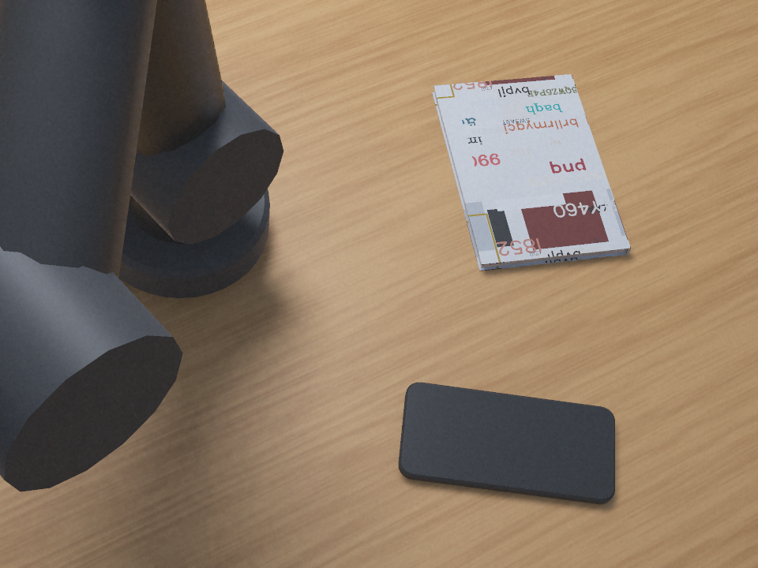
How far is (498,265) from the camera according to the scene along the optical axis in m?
0.95

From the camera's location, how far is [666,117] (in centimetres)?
104.9

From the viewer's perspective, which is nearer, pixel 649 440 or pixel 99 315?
pixel 99 315

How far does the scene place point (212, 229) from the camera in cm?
86.2

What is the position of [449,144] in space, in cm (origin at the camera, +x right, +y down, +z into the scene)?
(5.6, -11.1, 99.9)

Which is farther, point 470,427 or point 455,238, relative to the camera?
point 455,238

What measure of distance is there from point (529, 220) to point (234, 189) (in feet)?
0.81

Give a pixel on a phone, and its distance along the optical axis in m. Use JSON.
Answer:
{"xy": [508, 443], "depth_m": 0.870}

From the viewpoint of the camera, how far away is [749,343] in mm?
942

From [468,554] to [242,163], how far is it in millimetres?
300

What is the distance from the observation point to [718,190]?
1.01m

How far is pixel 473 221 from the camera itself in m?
0.96

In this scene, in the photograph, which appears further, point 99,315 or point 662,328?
point 662,328

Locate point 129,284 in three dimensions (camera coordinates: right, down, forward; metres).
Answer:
(-0.182, 0.000, 0.916)

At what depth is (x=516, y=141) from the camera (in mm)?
1008

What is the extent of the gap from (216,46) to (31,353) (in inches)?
21.81

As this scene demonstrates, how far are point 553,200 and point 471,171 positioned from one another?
68 mm

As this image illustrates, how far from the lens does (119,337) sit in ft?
1.79
